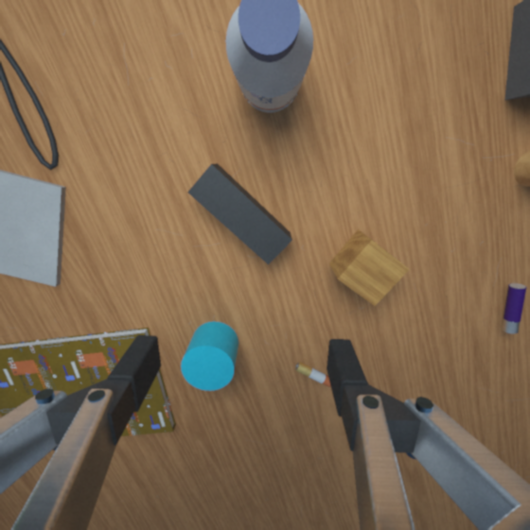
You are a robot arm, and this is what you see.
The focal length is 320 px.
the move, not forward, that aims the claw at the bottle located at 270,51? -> Right: 0.9 cm, up: 12.0 cm.
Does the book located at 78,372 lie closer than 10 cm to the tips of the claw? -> No.
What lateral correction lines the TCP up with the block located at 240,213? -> Left: 1.5 cm.
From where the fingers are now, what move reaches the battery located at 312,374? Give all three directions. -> Right: 5.7 cm, down: 15.7 cm, forward: 17.8 cm.
